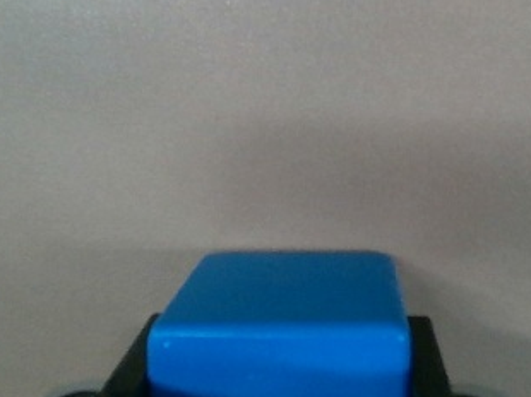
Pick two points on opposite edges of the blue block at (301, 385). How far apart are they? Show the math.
Actual size ≈ 4.8 cm
Edges: (151, 385), (408, 385)
Size in the image = 408 − 151 = 257 px
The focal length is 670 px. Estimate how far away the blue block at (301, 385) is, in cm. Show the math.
Distance from the camera = focal length × actual size / size in the image = 670 × 4.8 / 257 = 12.5 cm
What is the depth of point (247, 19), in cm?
16.7
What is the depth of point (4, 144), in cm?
17.3
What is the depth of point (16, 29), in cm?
17.0
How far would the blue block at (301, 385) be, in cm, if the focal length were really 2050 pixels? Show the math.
Distance from the camera = focal length × actual size / size in the image = 2050 × 4.8 / 257 = 38.3 cm
